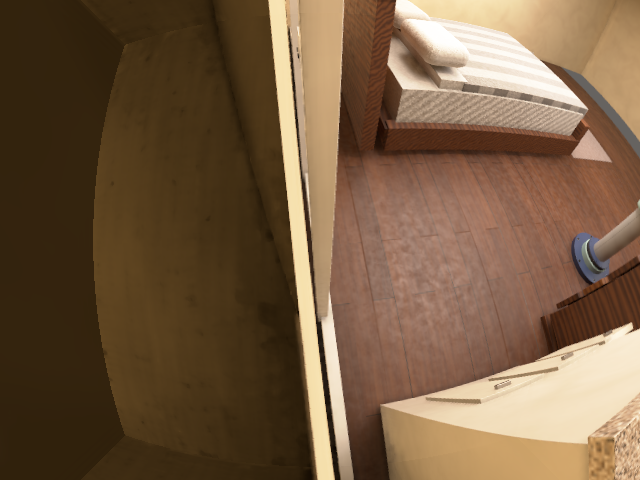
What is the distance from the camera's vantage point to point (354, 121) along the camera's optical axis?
2085 millimetres

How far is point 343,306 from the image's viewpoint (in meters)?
1.569

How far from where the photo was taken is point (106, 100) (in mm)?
90

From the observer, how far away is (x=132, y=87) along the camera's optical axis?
110mm

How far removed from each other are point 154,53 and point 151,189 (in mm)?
85

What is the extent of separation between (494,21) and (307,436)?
18.369 ft

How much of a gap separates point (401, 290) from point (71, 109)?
167.1 cm

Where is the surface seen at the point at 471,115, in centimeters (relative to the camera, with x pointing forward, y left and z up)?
(185.5, -115.6, 95.0)

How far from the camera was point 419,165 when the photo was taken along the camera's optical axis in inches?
81.68

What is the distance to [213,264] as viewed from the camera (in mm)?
232

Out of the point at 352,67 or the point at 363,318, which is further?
the point at 352,67

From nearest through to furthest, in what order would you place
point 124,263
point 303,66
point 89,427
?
1. point 89,427
2. point 124,263
3. point 303,66

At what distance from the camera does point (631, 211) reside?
6.268 feet

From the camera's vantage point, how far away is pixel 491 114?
1.839 meters

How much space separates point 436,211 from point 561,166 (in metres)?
1.773

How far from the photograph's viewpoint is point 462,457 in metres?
0.447

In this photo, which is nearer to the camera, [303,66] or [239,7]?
[239,7]

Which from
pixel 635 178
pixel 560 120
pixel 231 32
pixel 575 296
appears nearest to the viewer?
pixel 231 32

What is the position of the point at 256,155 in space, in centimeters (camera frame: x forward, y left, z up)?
(45.0, 10.4, 13.8)

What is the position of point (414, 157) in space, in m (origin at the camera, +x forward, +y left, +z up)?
(2.116, -0.739, 0.645)

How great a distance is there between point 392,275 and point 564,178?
2.174 metres

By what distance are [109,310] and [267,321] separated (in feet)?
1.291

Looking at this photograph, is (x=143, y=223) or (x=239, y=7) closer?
(x=143, y=223)
